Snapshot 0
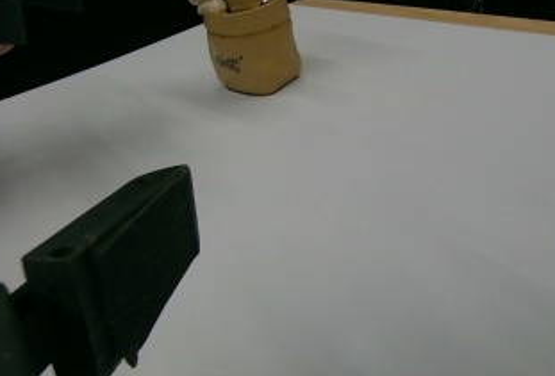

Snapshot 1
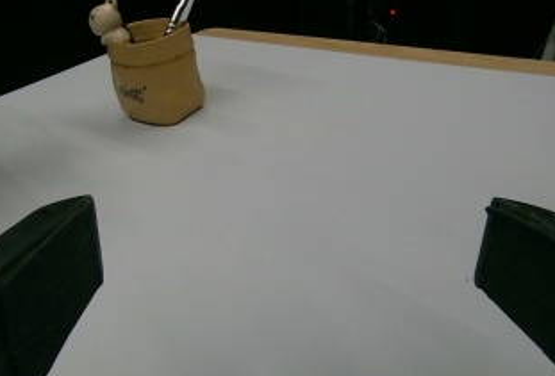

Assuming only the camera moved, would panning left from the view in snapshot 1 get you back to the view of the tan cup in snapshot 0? Yes
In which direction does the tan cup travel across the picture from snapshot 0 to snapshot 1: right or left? Left
